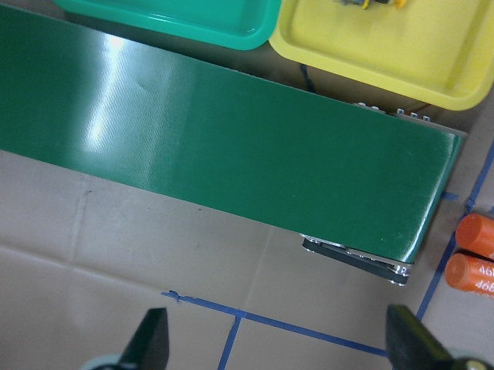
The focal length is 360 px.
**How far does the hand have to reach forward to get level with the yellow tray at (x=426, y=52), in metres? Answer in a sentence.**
The axial distance from the jaws to the yellow tray is 0.276 m.

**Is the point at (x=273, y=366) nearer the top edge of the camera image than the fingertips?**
No.

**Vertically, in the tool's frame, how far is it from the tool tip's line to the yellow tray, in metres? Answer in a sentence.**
According to the wrist camera, the yellow tray sits relative to the claw's center line at 0.190 m up.

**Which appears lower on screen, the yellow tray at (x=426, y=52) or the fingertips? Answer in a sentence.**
In the picture, the fingertips appear lower than the yellow tray at (x=426, y=52).

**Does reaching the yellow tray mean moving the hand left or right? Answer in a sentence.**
To reach the yellow tray, the hand has to go right.

